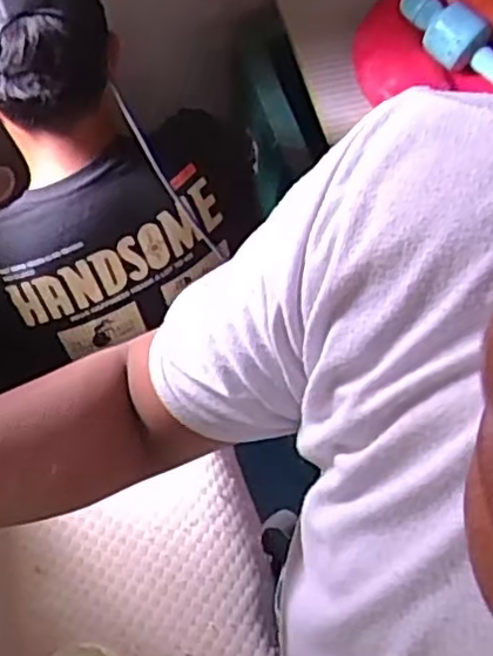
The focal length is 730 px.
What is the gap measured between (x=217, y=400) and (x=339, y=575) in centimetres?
11.1

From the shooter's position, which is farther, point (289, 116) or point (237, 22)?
point (237, 22)

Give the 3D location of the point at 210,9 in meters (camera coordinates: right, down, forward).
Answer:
(-0.069, -0.587, 1.360)

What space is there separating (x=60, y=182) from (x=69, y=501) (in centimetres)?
57.2

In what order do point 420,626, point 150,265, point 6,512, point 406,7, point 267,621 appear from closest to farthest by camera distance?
1. point 420,626
2. point 6,512
3. point 267,621
4. point 150,265
5. point 406,7

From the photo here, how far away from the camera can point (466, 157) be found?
26.9cm

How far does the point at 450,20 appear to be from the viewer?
1.126 m

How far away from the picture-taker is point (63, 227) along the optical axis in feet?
3.004

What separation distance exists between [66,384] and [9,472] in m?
0.068

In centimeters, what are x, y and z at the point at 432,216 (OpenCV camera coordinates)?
(6.5, -3.9, 26.6)

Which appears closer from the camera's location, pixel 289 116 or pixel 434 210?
pixel 434 210

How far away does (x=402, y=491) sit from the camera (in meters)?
0.283

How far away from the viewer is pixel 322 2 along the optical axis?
1.383 metres

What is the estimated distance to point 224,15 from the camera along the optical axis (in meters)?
1.374

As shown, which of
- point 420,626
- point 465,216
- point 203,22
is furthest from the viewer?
point 203,22

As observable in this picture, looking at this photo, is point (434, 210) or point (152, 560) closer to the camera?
point (434, 210)

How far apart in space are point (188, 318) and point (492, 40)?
0.918 metres

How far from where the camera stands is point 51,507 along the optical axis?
1.421 feet

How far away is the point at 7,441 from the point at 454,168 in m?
0.271

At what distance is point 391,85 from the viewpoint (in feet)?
3.829

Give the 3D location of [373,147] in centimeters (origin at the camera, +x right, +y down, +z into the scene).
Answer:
(4.9, -7.1, 29.4)

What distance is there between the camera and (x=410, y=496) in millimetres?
281

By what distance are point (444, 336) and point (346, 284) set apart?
41mm
